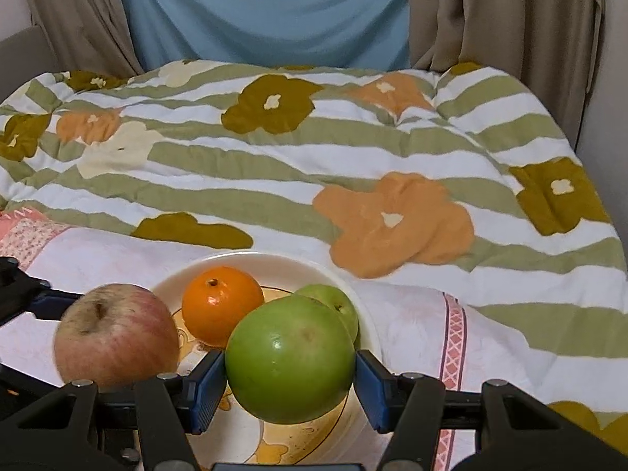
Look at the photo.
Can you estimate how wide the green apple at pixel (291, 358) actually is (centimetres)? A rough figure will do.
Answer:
4cm.
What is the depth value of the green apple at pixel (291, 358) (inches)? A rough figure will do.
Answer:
5in.
